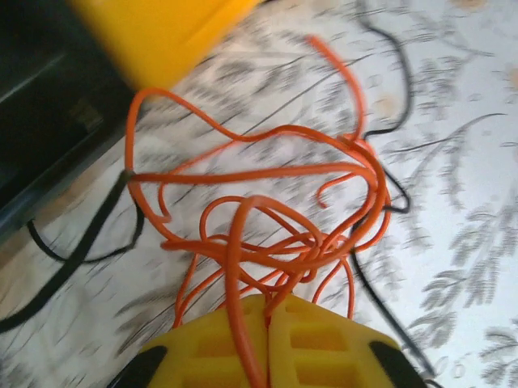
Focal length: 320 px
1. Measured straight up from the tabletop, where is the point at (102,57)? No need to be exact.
approx. 4cm
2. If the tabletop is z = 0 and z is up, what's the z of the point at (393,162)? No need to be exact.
approx. 0cm
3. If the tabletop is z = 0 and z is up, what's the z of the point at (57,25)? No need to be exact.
approx. 5cm
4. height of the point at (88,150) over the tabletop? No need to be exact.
approx. 3cm
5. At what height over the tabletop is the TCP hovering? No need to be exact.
approx. 3cm
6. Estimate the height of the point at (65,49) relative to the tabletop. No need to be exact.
approx. 5cm
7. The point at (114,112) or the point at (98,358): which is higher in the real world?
the point at (114,112)
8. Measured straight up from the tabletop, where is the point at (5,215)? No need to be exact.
approx. 3cm
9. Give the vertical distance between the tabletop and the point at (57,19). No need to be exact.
approx. 5cm
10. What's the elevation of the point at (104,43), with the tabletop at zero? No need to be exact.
approx. 5cm
